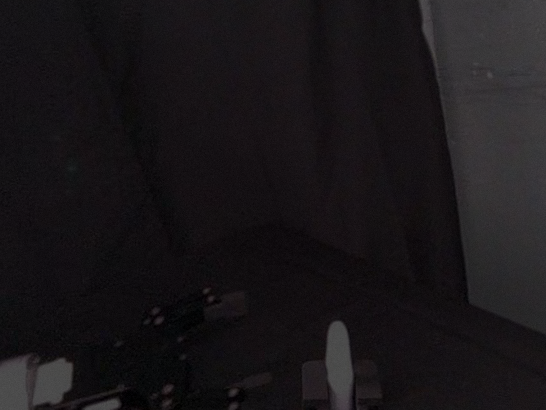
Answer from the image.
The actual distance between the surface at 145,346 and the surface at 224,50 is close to 52 centimeters.
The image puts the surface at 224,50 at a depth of 77 centimeters.
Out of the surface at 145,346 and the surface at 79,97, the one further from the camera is the surface at 79,97.
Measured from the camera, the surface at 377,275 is 62 centimeters away.
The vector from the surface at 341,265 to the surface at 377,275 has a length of 6 centimeters.
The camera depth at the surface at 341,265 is 67 centimeters.
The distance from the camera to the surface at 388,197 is 88 centimeters.
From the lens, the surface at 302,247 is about 76 centimeters away.
